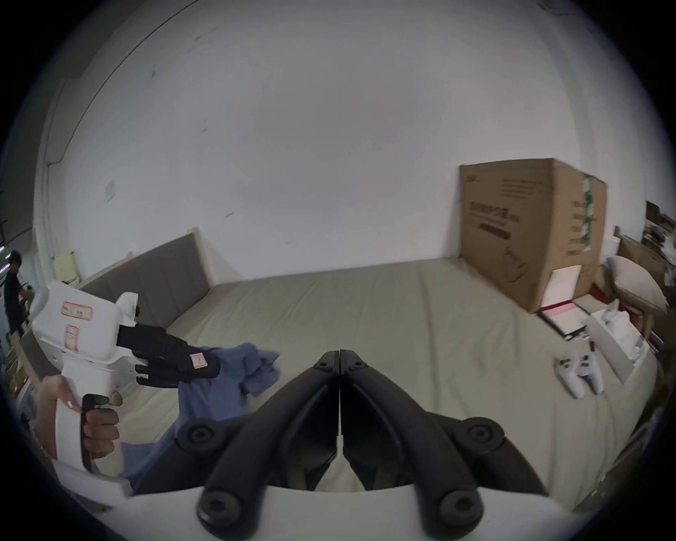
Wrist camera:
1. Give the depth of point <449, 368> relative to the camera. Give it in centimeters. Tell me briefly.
The depth of point <449, 368> is 38.0 cm.
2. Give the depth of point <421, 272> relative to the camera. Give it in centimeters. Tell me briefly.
The depth of point <421, 272> is 87.5 cm.
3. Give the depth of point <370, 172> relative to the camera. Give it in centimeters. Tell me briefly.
The depth of point <370, 172> is 87.9 cm.
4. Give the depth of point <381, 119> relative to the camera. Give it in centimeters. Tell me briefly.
The depth of point <381, 119> is 76.8 cm.
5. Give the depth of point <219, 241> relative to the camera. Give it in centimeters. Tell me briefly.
The depth of point <219, 241> is 103.7 cm.
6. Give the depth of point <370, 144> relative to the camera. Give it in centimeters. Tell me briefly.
The depth of point <370, 144> is 82.5 cm.
